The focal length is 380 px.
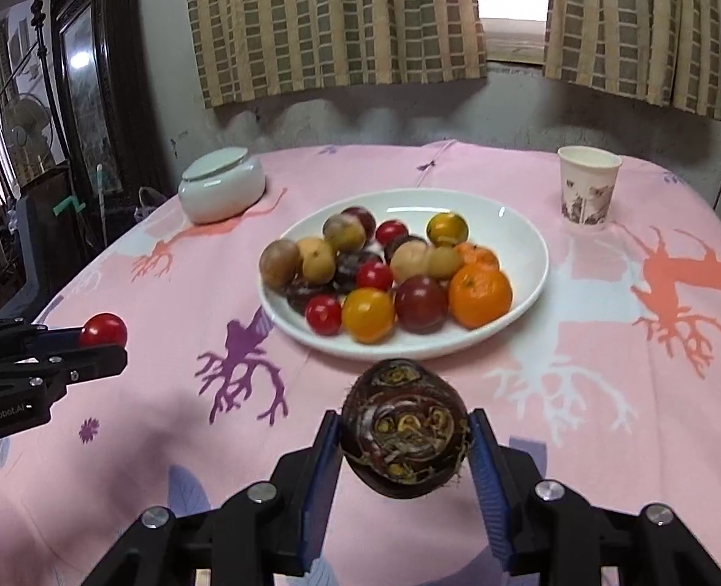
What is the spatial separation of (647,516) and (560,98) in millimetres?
1055

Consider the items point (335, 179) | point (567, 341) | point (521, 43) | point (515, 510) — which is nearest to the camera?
point (515, 510)

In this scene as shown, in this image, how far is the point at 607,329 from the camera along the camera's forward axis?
0.804ft

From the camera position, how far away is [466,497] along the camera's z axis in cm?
17.9

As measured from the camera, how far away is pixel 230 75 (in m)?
1.065

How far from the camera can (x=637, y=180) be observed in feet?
1.420

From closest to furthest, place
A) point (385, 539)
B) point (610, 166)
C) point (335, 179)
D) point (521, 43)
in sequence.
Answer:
point (385, 539)
point (610, 166)
point (335, 179)
point (521, 43)

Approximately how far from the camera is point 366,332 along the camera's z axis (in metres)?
0.263

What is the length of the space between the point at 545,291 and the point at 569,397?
111 millimetres

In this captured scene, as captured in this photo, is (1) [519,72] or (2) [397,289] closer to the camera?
(2) [397,289]

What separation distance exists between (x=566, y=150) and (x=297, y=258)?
1.020 feet

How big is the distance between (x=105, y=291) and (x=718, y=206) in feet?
4.670

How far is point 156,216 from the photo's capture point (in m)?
0.589

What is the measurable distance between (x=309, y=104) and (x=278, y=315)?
103.5 centimetres

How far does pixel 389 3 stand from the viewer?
0.715 metres

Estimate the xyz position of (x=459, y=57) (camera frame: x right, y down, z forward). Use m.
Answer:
(0.228, -0.604, 0.802)

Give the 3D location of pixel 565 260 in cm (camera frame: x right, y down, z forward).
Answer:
(19.3, -3.4, 32.1)

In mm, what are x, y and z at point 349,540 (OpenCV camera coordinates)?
(-10, 133, 173)

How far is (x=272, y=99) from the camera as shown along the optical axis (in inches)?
44.64

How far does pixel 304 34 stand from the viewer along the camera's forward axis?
36.95 inches

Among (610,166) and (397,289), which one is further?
(610,166)

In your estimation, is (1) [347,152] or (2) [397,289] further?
(1) [347,152]
